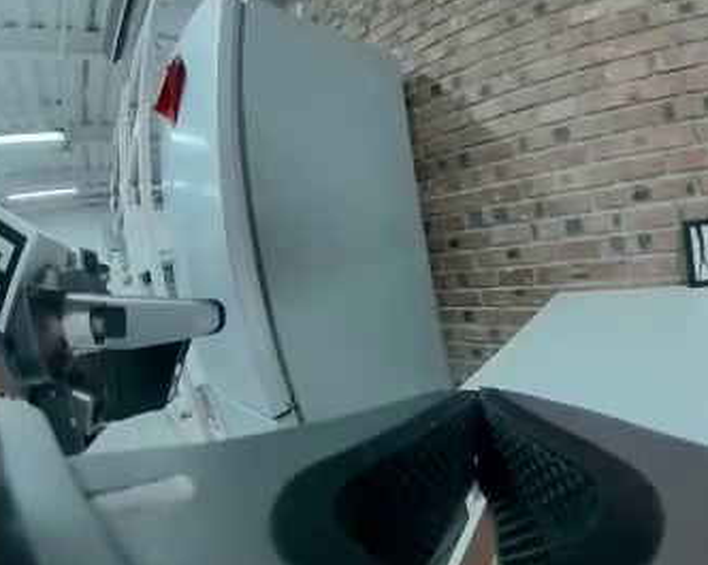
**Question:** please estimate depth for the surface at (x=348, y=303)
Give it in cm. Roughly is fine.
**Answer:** 76 cm.

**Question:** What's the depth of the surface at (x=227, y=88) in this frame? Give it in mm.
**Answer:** 554 mm.

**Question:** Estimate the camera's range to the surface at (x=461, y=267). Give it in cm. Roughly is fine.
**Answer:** 93 cm.

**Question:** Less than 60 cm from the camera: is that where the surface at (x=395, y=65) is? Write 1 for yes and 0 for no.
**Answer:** 0

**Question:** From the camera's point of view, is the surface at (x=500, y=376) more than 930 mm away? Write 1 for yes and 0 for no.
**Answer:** 0

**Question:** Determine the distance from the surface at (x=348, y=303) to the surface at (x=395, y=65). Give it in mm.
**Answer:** 702 mm.

